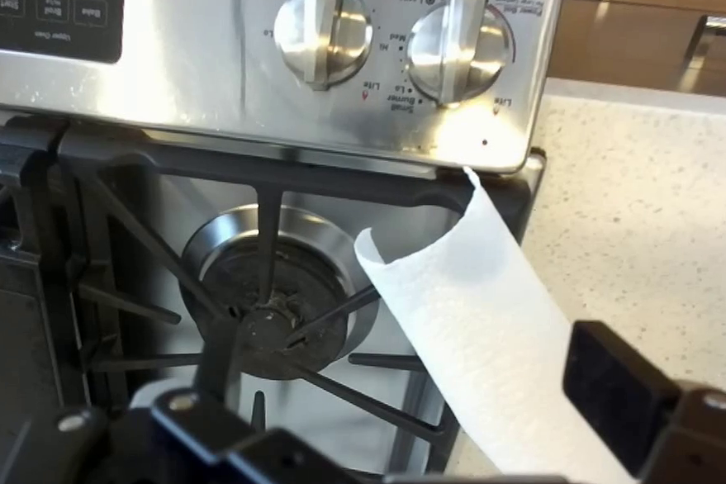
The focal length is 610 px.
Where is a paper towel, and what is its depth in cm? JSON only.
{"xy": [496, 350], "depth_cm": 32.8}
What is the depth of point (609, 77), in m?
0.355
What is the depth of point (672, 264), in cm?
37.7
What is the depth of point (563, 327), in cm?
33.7
